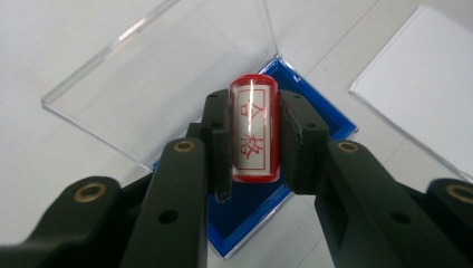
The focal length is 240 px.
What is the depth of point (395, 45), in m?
0.204
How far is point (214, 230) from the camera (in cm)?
16.8
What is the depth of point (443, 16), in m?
0.207
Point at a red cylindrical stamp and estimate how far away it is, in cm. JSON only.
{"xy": [253, 94], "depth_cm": 10.2}
